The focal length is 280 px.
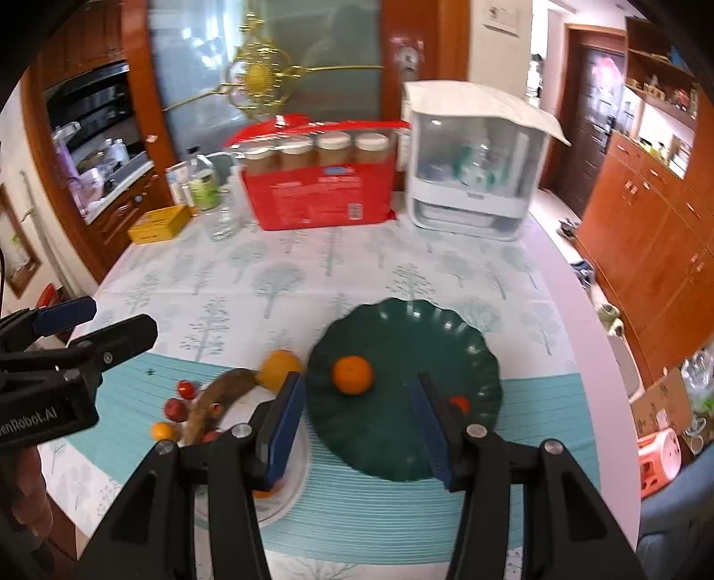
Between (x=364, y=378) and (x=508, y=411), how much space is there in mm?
195

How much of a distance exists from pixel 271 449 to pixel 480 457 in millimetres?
62

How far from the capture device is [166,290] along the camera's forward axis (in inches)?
17.82

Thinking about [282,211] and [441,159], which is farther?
[282,211]

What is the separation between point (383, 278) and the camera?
1.473ft

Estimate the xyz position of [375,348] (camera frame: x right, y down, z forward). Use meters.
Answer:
(0.023, 0.055, 0.354)

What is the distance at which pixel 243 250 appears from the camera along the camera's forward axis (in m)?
0.515

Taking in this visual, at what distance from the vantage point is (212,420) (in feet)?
0.921

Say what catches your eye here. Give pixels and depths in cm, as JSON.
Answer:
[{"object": "dark green scalloped plate", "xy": [402, 437], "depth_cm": 28.0}, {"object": "mandarin", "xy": [353, 375], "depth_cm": 30.0}]

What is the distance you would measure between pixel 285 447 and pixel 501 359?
0.348 m

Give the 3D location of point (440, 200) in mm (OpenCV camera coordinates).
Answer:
(151, -196, 460)

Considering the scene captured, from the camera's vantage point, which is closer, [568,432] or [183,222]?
[568,432]

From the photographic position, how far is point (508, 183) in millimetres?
418

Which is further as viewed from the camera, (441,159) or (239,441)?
(441,159)

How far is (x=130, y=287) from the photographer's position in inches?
18.38

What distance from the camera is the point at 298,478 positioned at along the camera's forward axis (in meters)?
0.257

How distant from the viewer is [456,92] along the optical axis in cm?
32.8

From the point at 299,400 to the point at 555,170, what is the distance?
3436 millimetres
